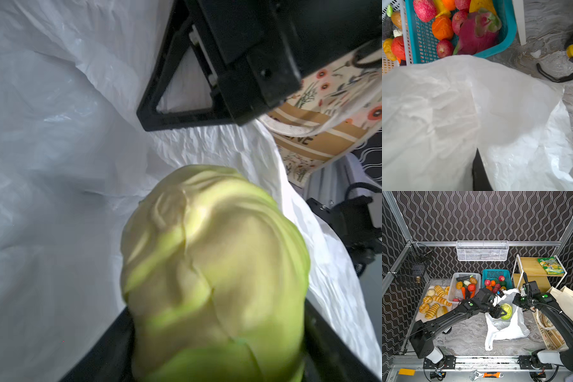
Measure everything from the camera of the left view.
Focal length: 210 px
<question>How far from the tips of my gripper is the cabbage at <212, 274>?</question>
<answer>0.039 m.</answer>
